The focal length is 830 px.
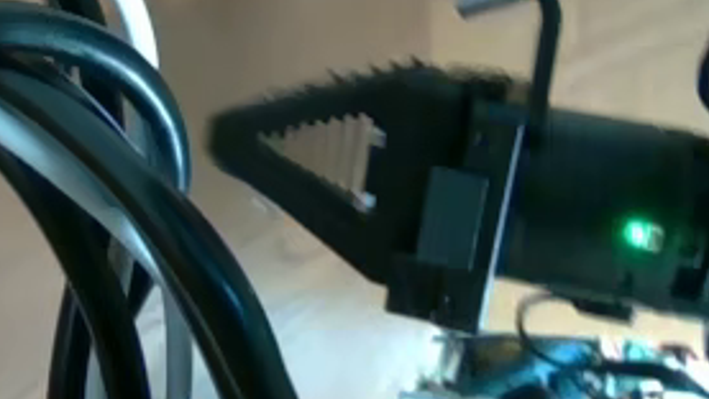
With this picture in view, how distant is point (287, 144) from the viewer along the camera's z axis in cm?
26.9

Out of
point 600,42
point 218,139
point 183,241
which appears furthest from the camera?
point 600,42

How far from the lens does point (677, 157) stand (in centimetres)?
24.3

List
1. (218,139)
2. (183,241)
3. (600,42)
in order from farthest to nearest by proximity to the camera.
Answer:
(600,42)
(218,139)
(183,241)

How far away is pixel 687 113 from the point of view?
88.0cm

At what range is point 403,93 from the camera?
0.814ft

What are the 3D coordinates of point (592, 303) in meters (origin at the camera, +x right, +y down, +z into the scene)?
(0.070, 0.031, 0.256)

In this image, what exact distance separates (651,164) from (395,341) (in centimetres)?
64.6

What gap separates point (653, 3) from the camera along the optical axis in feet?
2.800

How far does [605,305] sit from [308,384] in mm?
445

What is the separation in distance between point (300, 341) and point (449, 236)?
0.437m

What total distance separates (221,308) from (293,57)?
0.544m

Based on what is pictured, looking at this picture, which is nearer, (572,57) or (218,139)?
(218,139)

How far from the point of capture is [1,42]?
85 millimetres

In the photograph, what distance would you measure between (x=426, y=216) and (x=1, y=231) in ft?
0.689

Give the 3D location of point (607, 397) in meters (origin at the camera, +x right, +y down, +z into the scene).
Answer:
(0.772, 0.609, 2.638)

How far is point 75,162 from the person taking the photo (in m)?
0.085

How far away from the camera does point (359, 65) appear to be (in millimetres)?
744

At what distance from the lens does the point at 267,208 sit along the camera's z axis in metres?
0.588

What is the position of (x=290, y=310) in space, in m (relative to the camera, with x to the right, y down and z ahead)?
(-0.049, 0.083, 0.627)

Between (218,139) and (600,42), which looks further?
(600,42)

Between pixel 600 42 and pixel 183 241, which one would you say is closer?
pixel 183 241

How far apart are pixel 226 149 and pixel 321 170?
39mm
